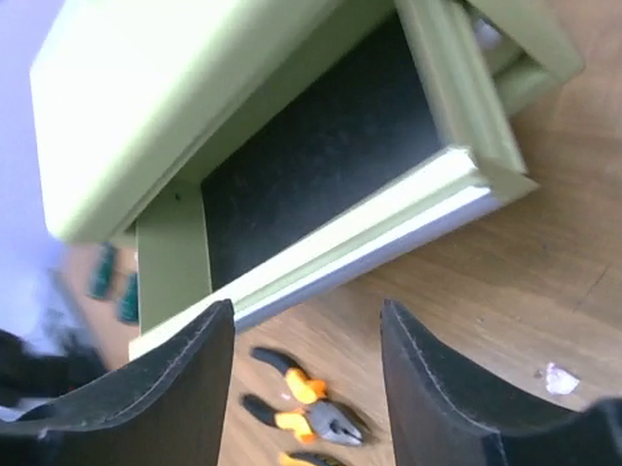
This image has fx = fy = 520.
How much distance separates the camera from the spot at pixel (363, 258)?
Roughly 19.8 cm.
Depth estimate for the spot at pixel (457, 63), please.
Roughly 20.0 cm.
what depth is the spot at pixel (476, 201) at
Roughly 16.7 cm.
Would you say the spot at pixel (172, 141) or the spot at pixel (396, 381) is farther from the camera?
The spot at pixel (172, 141).
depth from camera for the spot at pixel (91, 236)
Roughly 33.0 cm.
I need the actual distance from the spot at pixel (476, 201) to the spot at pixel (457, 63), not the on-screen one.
Roughly 6.5 cm.
